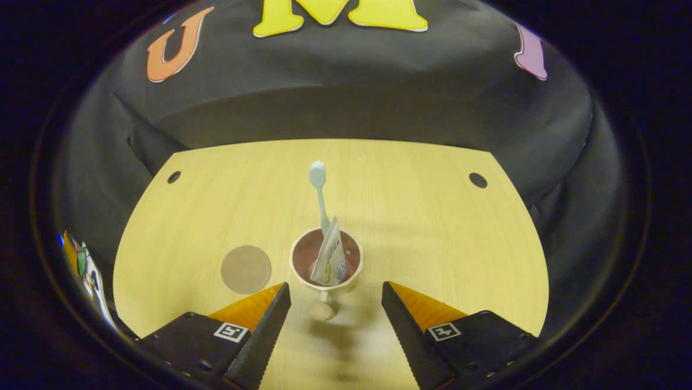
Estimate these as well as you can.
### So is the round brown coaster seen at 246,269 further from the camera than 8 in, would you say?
yes

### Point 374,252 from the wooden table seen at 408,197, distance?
roughly 5.5 in

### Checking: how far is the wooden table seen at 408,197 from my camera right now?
roughly 13.7 in

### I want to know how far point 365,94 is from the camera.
roughly 14.0 in

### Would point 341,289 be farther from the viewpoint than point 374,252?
no

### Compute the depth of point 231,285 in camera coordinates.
roughly 9.0 in

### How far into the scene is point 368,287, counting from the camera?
roughly 9.5 in

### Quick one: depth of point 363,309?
roughly 8.6 in

